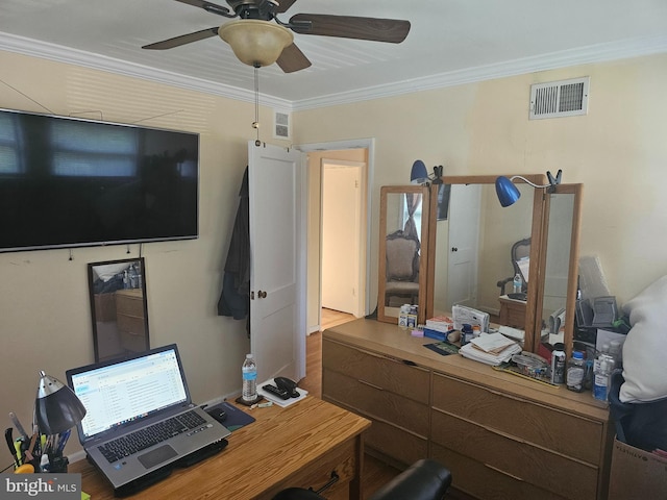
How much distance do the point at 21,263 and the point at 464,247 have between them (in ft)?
8.51

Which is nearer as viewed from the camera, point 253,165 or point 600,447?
point 600,447

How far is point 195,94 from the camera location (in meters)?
3.10

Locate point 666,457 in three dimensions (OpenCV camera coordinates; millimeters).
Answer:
(1286, 803, 1689)

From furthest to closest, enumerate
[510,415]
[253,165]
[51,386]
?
1. [253,165]
2. [510,415]
3. [51,386]

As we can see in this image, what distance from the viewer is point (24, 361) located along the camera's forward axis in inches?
97.1

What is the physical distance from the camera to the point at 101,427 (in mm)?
1543

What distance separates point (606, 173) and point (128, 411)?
8.31ft

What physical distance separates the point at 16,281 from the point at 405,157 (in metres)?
2.50

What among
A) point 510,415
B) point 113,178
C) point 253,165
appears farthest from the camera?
point 253,165

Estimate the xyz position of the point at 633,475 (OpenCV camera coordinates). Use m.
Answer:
(1.22, 0.92, 1.77)

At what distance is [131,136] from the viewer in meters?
2.69

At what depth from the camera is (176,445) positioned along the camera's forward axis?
1545 mm

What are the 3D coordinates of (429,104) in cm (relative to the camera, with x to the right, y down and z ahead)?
(65, -98, 296)

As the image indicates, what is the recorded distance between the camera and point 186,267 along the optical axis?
3.18 metres

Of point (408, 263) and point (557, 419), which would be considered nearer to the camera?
point (557, 419)

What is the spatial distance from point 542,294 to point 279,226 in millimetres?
1936

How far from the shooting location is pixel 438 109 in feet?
9.58

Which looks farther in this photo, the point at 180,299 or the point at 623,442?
the point at 180,299

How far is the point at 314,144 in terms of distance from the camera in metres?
3.65

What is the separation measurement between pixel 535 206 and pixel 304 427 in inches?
66.8

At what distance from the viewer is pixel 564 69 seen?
7.97 ft

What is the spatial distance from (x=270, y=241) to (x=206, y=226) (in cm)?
48
